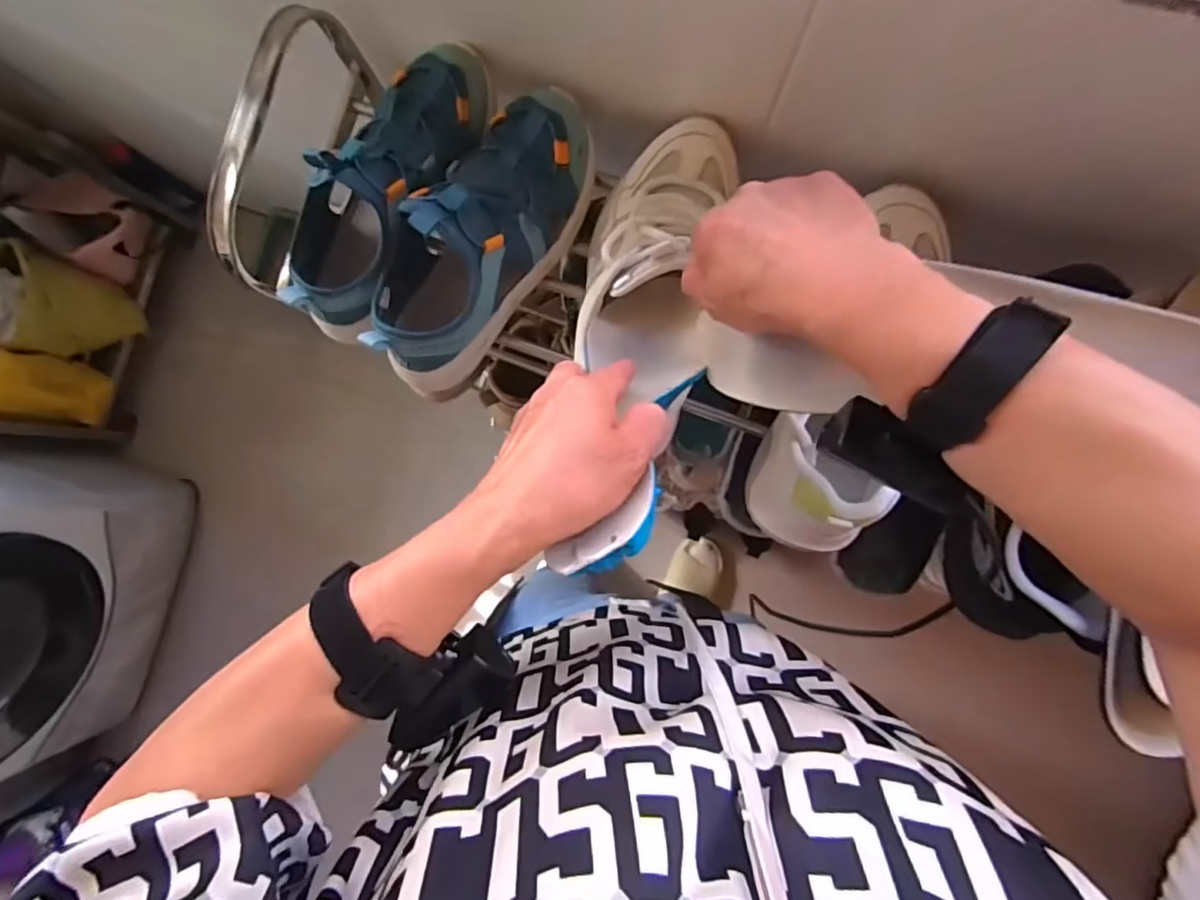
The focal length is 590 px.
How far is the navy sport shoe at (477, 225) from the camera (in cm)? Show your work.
Edge pixels: (579, 106), (387, 360)
Physical size across the line of sight ≈ 24.5 cm
Apparent size = √((579 - 387)² + (360 - 106)²) = 318 px
Distance from the camera = focal length · physical size / apparent size = 590 · 24.5 / 318 = 45.5 cm
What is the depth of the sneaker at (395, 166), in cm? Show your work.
Edge pixels: (450, 43), (295, 309)
Physical size across the line of sight ≈ 24.3 cm
Apparent size = √((450 - 295)² + (309 - 43)²) = 308 px
Distance from the camera = focal length · physical size / apparent size = 590 · 24.3 / 308 = 46.5 cm
